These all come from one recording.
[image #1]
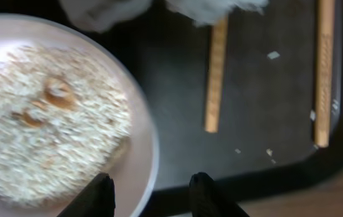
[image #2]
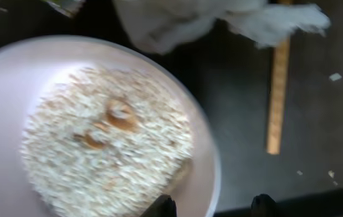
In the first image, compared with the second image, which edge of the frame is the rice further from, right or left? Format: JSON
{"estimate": "right"}
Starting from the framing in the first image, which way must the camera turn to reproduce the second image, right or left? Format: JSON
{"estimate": "left"}
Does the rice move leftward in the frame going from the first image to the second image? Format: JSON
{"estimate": "no"}
